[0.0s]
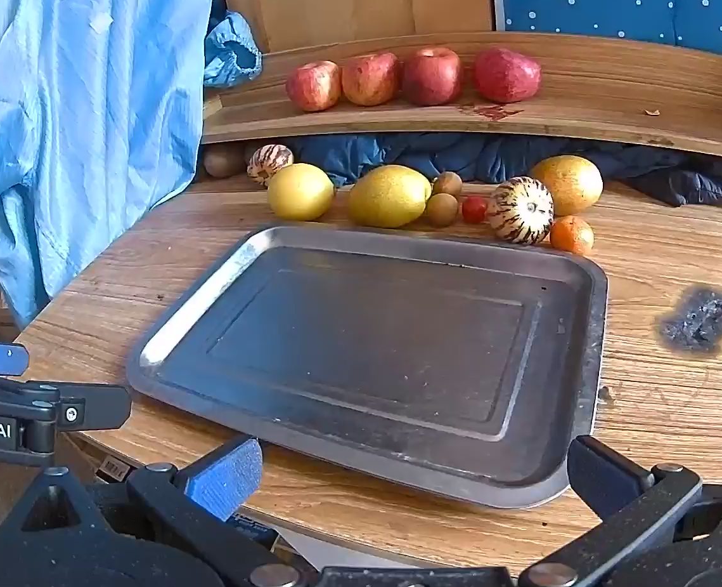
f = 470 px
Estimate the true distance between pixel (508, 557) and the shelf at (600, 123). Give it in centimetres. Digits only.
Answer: 36.6
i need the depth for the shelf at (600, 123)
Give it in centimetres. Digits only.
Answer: 36.6
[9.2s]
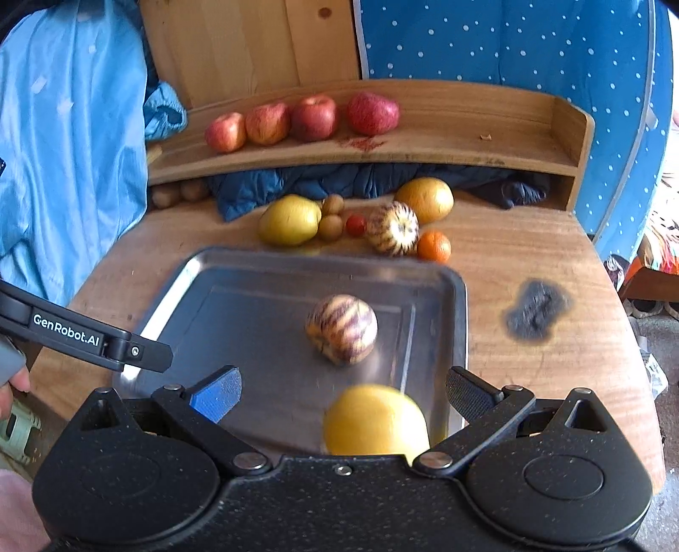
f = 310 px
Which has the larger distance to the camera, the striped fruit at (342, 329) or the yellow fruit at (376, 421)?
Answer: striped fruit
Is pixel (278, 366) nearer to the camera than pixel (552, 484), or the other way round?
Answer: pixel (552, 484)
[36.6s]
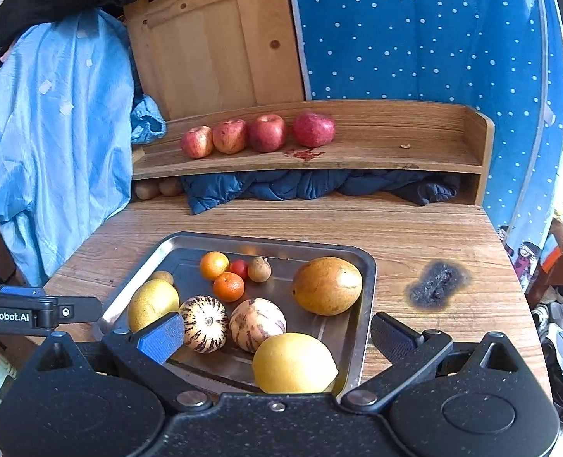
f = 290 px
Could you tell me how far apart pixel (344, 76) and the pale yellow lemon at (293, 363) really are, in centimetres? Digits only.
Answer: 43.6
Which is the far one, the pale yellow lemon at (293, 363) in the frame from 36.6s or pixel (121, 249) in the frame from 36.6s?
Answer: pixel (121, 249) in the frame from 36.6s
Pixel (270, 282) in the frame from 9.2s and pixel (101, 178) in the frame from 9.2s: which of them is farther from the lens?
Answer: pixel (101, 178) in the frame from 9.2s
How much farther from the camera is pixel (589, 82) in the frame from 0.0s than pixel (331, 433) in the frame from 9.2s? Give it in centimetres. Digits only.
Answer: 24.6
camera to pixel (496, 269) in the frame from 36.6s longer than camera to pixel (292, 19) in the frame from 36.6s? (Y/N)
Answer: N
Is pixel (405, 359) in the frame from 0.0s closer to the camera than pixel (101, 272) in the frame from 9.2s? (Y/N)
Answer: Y
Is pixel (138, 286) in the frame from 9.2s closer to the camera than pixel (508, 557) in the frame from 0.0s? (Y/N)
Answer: N
